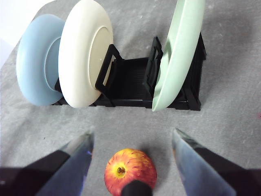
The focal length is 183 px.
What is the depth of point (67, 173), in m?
0.087
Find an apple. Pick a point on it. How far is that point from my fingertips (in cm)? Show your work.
Where the fingertips would meet: pixel (133, 132), depth ~ 13.4 cm
Apple: pixel (129, 172), depth ~ 24.7 cm
Forward = object depth - fingertip depth = 24.7 - 13.4 = 11.3 cm
Right of the fingertips ~ -0.5 cm
Down from the fingertips ~ 7.4 cm
Distance = sqrt(forward**2 + right**2 + down**2) = sqrt(11.3**2 + (-0.5)**2 + 7.4**2) = 13.5 cm
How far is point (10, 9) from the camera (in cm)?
84.1
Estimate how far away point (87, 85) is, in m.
0.309
